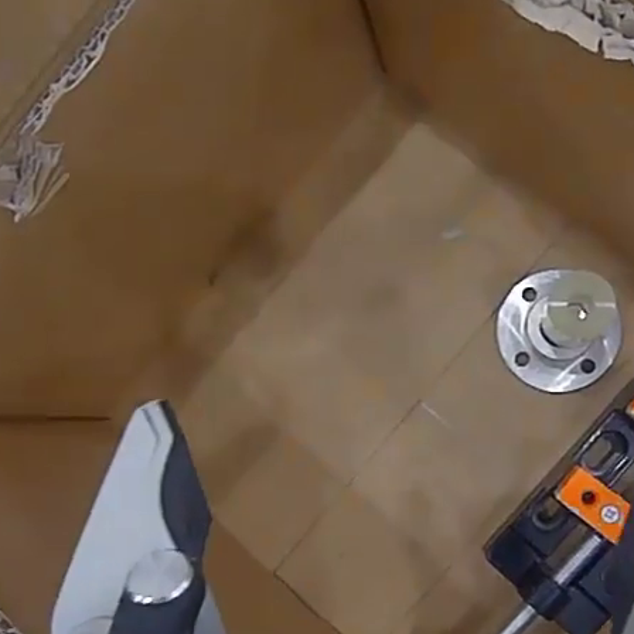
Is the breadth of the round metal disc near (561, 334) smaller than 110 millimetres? yes
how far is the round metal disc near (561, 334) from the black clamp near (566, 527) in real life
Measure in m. 0.084 metres or so.
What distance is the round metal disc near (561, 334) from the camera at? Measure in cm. Looks like 31.4 centimetres.
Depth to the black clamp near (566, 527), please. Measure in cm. About 29.2 centimetres.
